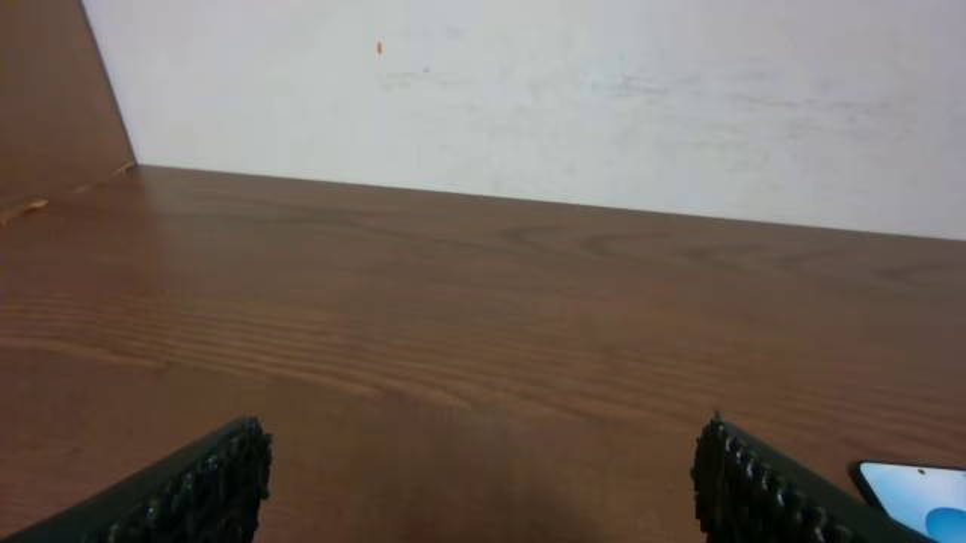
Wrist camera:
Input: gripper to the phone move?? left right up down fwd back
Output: 23.9 cm to the right; 15.7 cm down; 11.9 cm forward
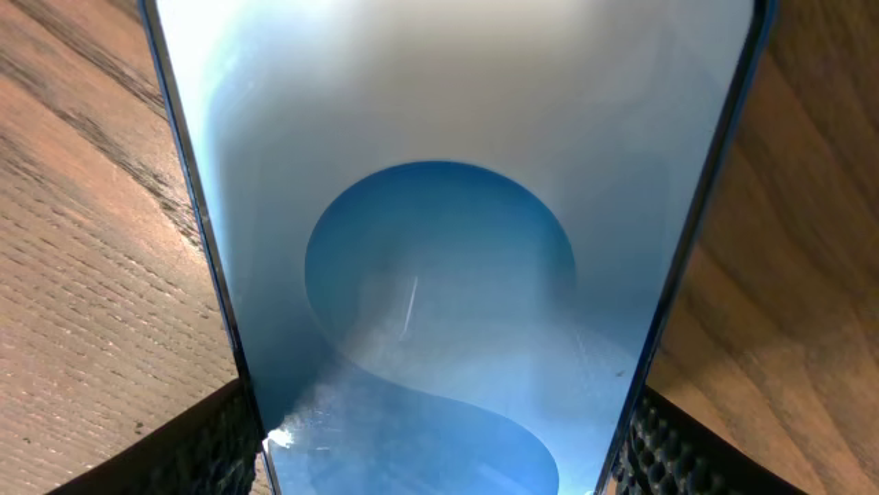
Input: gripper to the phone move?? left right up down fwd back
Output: 0.3 cm to the right; 5.7 cm up; 0.8 cm back
